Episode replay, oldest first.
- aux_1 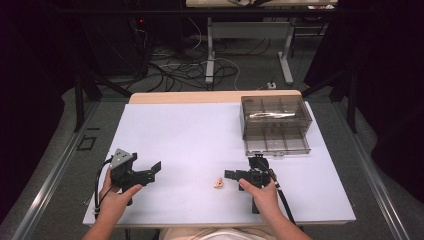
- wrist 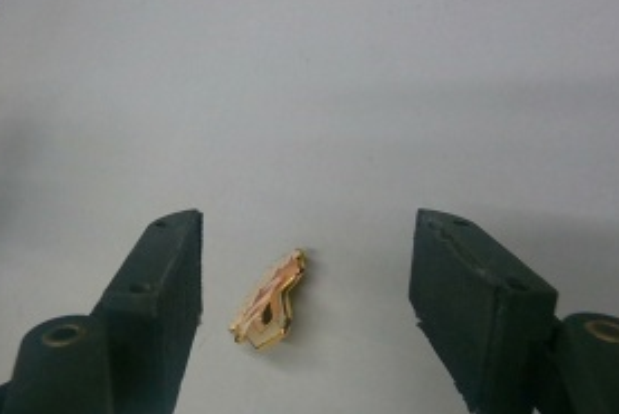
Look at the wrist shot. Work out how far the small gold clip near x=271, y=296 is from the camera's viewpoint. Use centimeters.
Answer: 16.0 centimeters
